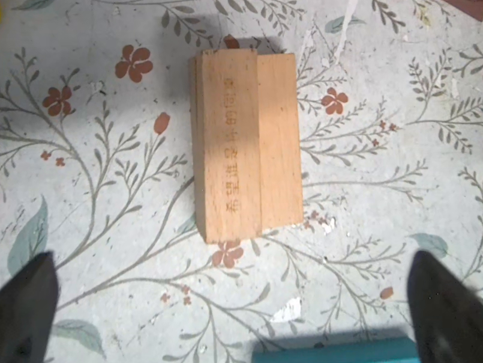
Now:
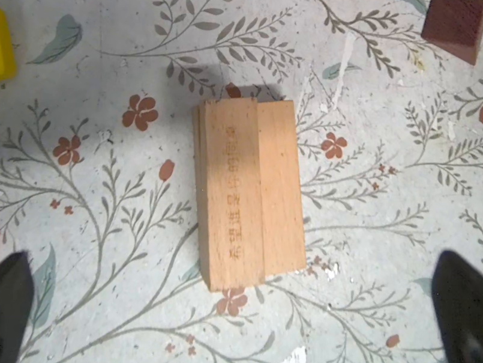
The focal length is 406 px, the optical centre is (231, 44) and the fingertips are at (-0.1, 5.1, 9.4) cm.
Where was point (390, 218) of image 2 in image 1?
[389, 174]
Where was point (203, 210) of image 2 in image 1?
[200, 164]
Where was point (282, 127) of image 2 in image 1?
[282, 81]
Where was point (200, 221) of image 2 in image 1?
[196, 175]
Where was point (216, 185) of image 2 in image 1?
[213, 138]
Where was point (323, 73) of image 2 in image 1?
[325, 26]
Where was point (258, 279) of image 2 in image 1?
[255, 232]
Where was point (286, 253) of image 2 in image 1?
[283, 208]
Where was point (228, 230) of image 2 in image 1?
[225, 184]
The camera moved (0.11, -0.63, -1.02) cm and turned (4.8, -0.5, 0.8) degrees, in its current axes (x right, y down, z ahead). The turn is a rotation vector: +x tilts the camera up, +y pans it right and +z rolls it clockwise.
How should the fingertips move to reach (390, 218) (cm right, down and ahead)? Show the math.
Same point in image 1: (389, 174)
Lens distortion: small
Without the rotation = (389, 174) rotated by (-4.8, 0.5, -0.8) degrees = (400, 211)
Disparity in x = 400 - 390 = 10 px
Pixels from centre = 400 - 231 = 169 px
Depth = (focal length * move right - pixels from centre * move ahead) / disparity = (406 * 0.11 - 169 * (-1.02)) / 10 = (44.66 - (-172.38)) / 10 = 217.04 / 10 = 21.7 cm
Right of the camera: about 8.5 cm
Down from the camera: about 8.7 cm
Offset = (right, down, depth) - fingertips = (8.5, 8.7, 21.7) - (-0.1, 5.1, 9.4) = (8.6, 3.6, 12.3) cm
Between the fingers? no
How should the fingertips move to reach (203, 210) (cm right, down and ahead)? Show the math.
Same point in image 1: (200, 164)
Lens distortion: small
Without the rotation = (200, 164) rotated by (-4.8, 0.5, -0.8) degrees = (205, 202)
Disparity in y = 202 - 210 = -8 px, too small to triangulate
Estimated depth: about 18.3 cm
Right of the camera: about -1.3 cm
Down from the camera: about 7.0 cm
Offset = (right, down, depth) - fingertips = (-1.3, 7.0, 18.3) - (-0.1, 5.1, 9.4) = (-1.2, 1.9, 8.9) cm
Between the fingers? no
